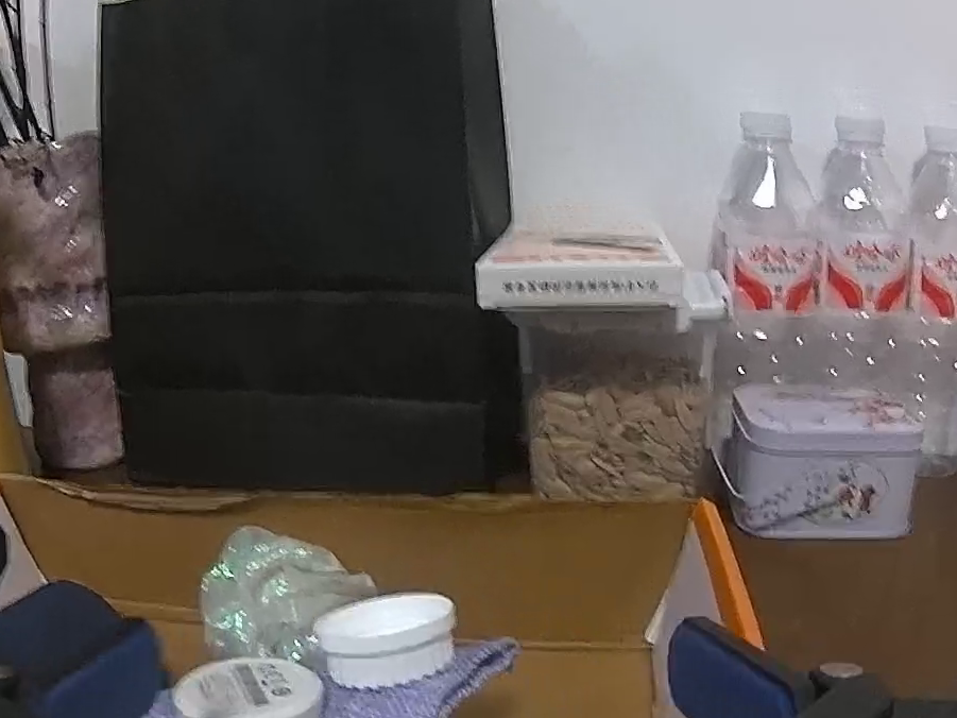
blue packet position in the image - Not visible
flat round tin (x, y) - x=249, y=702
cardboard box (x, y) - x=645, y=569
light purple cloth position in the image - x=422, y=691
